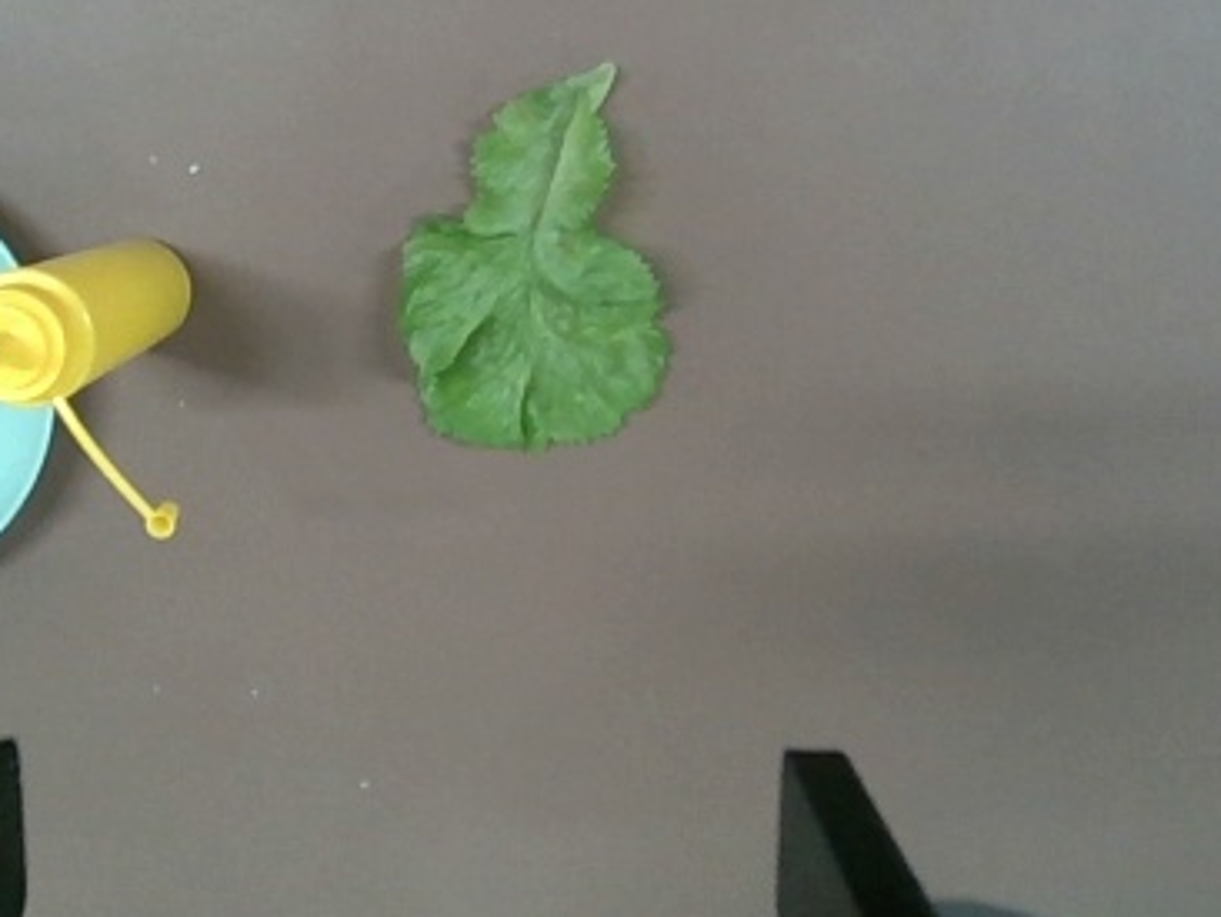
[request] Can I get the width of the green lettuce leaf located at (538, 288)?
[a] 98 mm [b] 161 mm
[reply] [a] 98 mm
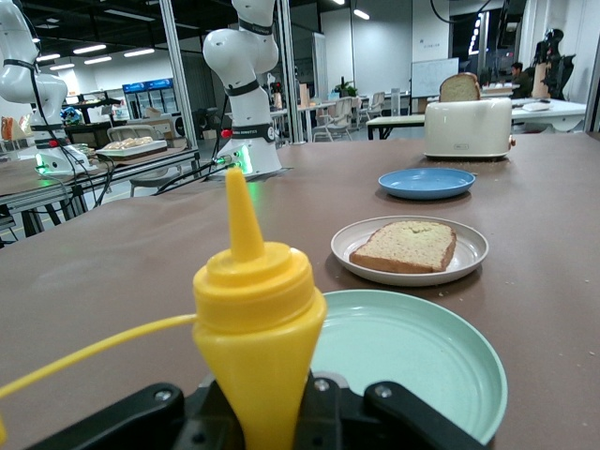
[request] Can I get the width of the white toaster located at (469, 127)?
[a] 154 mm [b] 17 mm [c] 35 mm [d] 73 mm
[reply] [a] 154 mm
